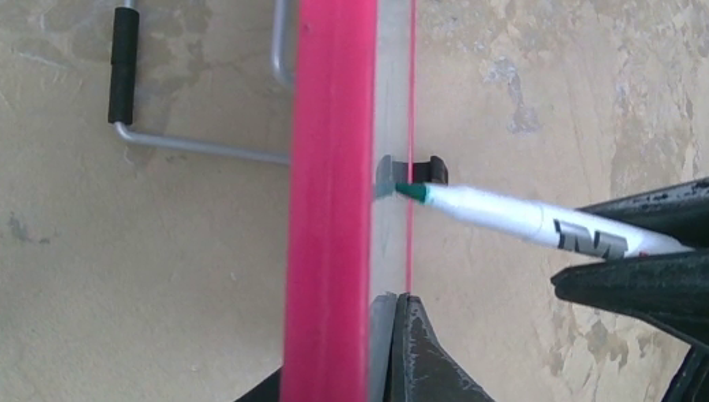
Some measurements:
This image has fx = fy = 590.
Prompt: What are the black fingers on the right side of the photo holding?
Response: They are holding a white marker with a green tip.

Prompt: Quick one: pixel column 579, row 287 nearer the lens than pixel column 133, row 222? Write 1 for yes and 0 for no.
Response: 1

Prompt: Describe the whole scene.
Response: A bright pink strip with a clear section beside it runs up the middle of the view, over a worn beige surface. A white marker with a green tip points at it from the right, between black gripper fingers. On the left there is a bent metal rod with a black sleeve on it.

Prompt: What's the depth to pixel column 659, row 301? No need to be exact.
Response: 144 mm

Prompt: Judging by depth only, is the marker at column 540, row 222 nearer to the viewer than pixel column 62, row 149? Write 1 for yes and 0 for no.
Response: 1

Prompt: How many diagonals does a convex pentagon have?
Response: A convex pentagon has five diagonals.

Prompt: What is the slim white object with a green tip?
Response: A marker pen

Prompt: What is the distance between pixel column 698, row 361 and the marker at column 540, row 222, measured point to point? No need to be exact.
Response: 427 mm

